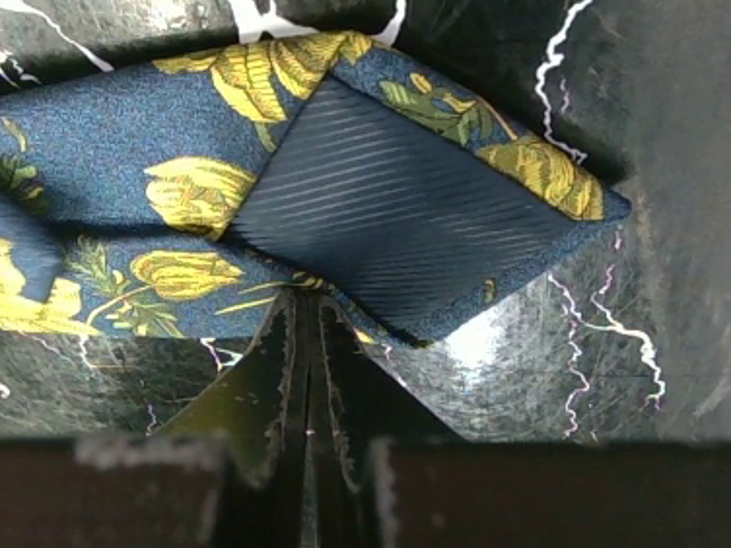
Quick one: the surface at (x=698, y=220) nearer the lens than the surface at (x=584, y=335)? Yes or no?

Yes.

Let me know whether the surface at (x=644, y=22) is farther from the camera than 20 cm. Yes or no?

No.

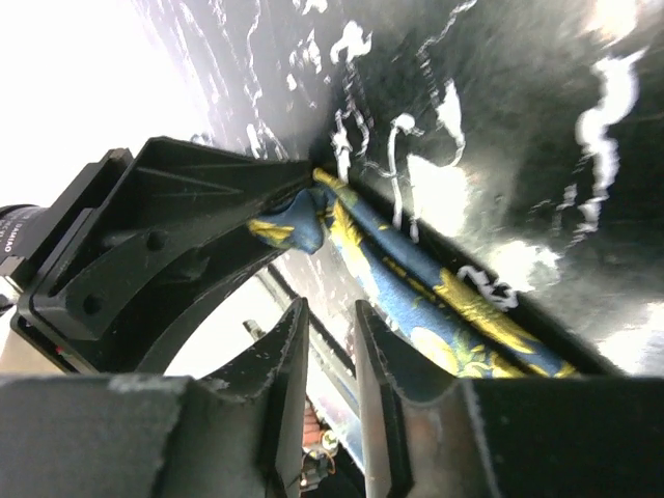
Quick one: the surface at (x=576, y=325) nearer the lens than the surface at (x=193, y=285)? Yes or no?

Yes.

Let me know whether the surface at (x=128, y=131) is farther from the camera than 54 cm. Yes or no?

Yes.

